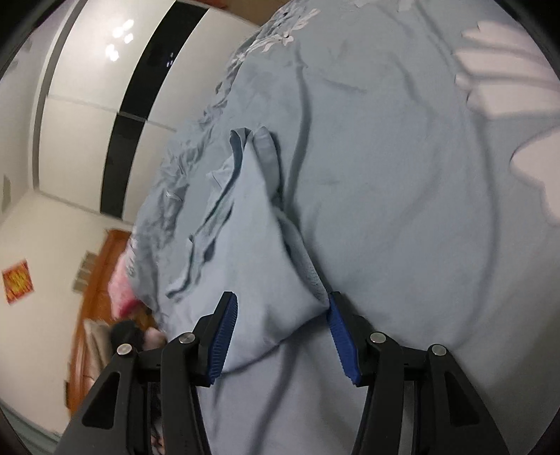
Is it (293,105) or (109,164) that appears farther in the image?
(109,164)

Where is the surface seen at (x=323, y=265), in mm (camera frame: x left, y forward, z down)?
(-27, 130, 23)

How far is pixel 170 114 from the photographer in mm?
1378

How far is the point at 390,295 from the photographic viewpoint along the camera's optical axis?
0.088 m

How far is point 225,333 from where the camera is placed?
0.090m

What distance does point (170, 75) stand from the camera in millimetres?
1172

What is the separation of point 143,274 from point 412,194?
0.914 metres

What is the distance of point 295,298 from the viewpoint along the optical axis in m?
0.122

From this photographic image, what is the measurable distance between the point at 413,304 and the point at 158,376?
0.354 ft

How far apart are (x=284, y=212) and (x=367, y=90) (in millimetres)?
122

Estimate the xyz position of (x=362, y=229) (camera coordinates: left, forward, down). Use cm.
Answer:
(-4.5, 11.3, 0.1)

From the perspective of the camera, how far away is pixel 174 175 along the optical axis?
88.2 centimetres

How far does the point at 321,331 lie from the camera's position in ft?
0.380

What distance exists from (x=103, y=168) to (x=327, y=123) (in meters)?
2.118

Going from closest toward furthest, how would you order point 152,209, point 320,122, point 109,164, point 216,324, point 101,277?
point 216,324 → point 320,122 → point 152,209 → point 101,277 → point 109,164

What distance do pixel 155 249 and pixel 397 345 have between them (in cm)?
89.2

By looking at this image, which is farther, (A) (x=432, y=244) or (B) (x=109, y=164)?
(B) (x=109, y=164)

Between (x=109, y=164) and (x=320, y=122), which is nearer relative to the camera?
(x=320, y=122)

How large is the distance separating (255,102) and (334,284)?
28.6 cm

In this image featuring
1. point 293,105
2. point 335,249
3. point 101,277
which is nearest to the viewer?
point 335,249

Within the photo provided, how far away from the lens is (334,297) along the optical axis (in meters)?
0.109

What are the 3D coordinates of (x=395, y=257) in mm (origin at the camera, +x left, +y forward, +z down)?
(-55, 92, 14)

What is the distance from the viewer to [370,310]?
94 millimetres
